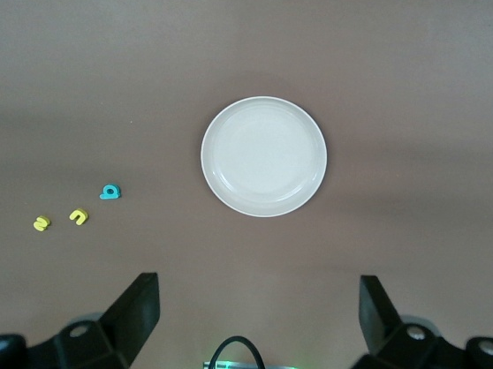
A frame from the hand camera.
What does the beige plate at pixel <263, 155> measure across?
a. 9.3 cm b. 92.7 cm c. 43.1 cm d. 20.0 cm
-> d
